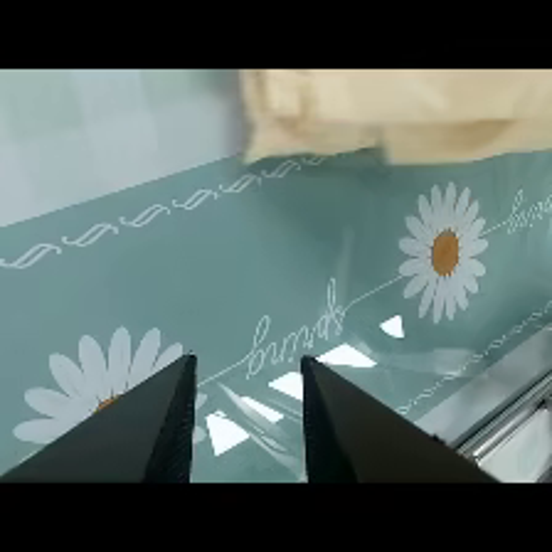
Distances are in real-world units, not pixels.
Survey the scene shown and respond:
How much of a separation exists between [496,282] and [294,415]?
10.11 inches

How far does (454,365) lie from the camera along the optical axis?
535mm

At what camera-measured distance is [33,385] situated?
318 mm

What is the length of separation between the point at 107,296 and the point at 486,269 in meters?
0.365

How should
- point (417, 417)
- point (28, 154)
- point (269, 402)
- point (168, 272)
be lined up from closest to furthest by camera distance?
point (28, 154)
point (168, 272)
point (269, 402)
point (417, 417)

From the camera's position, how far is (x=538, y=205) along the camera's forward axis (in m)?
0.585

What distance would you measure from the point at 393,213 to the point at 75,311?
260 millimetres

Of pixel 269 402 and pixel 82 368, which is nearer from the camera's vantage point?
pixel 82 368

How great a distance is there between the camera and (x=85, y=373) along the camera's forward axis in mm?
334

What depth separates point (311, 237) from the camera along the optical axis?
42.0 centimetres

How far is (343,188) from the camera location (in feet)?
1.419

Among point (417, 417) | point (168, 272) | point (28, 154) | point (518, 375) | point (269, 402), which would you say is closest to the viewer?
point (28, 154)

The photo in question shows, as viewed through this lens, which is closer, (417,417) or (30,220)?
(30,220)

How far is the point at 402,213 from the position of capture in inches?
18.62

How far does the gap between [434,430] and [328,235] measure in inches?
8.65

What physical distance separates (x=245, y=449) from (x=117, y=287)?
148 mm

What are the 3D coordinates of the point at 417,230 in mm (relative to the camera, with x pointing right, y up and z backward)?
(132, 45, -485)

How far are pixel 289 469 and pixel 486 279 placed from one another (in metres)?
0.263

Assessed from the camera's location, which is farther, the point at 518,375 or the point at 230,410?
the point at 518,375

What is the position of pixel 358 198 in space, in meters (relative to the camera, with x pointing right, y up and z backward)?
(0.076, 0.065, -0.442)

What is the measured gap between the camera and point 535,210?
22.99 inches

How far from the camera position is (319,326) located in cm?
43.3

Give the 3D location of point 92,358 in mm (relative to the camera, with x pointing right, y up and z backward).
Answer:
(-93, -42, -335)
